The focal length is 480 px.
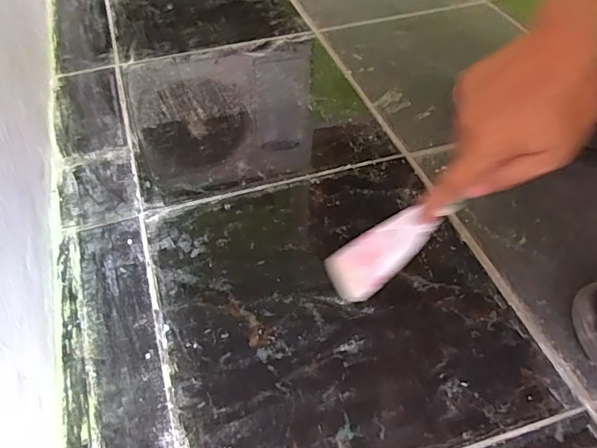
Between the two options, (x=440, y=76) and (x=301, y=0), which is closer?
(x=440, y=76)

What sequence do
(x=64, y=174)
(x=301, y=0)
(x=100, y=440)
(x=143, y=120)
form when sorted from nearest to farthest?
(x=100, y=440) < (x=64, y=174) < (x=143, y=120) < (x=301, y=0)

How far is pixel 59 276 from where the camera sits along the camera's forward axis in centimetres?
43.8

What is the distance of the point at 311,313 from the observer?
0.420 meters

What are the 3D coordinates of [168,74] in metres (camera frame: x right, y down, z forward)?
(-0.180, -0.207, 0.654)

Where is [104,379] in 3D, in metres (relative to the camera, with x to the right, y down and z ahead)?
(-0.156, 0.125, 0.376)

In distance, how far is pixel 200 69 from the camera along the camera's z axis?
0.664 m

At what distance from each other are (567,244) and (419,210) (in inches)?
6.48

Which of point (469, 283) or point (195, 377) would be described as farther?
point (469, 283)

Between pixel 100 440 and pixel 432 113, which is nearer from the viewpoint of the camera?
pixel 100 440

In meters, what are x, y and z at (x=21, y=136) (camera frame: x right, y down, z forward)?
(-0.269, -0.085, 0.451)

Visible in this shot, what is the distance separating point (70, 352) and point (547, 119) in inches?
15.68

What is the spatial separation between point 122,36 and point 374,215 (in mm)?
497

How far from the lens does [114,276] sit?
43.8 centimetres

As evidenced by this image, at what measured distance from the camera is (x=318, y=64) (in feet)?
2.205

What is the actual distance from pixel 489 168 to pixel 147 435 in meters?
0.319

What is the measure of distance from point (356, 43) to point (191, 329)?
49.8cm

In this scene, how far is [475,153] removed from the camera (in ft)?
1.153

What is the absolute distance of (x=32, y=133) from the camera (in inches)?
19.42

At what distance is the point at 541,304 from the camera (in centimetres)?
42.9

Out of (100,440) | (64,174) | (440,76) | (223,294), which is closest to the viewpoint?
(100,440)

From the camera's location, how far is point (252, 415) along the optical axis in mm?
362

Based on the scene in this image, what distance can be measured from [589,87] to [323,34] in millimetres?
483
